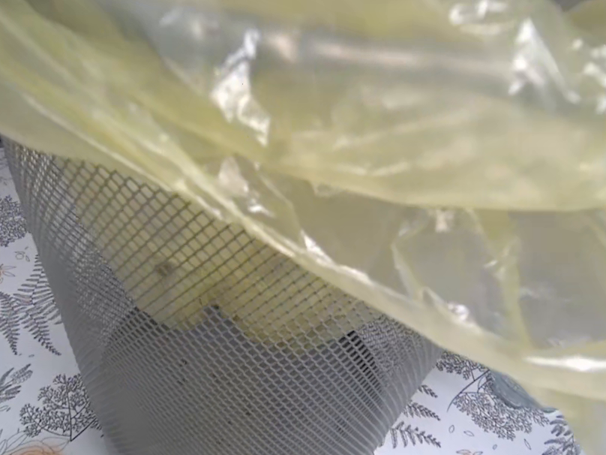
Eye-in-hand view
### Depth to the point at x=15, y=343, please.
13 inches

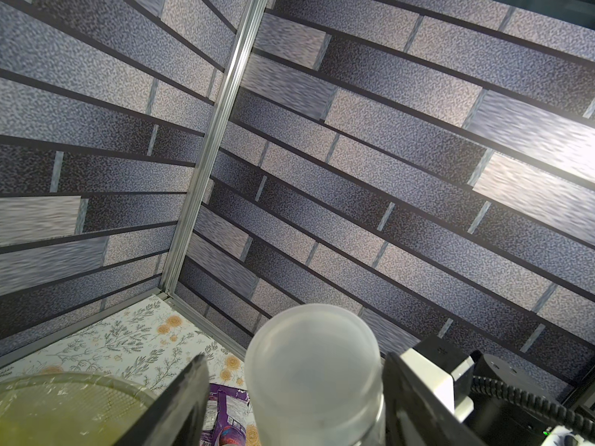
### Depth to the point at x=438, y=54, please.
21 inches

